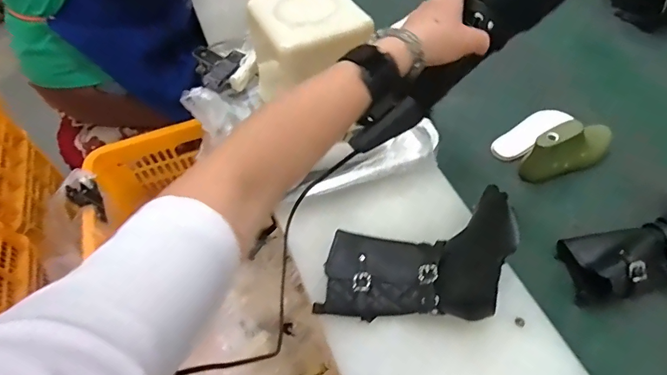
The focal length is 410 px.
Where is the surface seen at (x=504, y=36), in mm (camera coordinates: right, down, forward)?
(181, -158, 454)

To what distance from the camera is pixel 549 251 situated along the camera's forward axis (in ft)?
1.85

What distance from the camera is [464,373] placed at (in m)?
0.44

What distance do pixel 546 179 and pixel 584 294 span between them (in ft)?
0.62

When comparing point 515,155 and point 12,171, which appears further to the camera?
point 12,171

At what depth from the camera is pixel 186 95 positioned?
546 mm

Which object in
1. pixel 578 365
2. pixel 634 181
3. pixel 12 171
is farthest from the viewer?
pixel 12 171

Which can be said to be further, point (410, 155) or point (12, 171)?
point (12, 171)

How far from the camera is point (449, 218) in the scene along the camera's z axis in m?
0.57

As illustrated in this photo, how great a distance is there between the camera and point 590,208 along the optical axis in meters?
0.61

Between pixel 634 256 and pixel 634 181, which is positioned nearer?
pixel 634 256

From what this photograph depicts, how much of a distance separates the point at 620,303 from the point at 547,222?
0.13m

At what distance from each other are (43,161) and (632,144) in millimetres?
1470

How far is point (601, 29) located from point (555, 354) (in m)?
0.70

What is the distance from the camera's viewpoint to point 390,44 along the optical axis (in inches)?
14.45

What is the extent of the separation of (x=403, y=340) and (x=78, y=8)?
2.445 ft

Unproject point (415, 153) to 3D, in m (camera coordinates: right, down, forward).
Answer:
(0.117, -0.046, 0.596)

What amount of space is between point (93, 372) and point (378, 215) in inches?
18.67

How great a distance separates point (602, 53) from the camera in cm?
81.7

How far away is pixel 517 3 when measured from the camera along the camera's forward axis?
43.9 centimetres

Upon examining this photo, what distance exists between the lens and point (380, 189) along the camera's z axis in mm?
595

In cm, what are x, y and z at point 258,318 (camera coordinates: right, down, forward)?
(-15.7, 27.6, 84.5)

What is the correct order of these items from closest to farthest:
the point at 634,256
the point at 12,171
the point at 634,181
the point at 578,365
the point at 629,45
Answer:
the point at 578,365, the point at 634,256, the point at 634,181, the point at 629,45, the point at 12,171
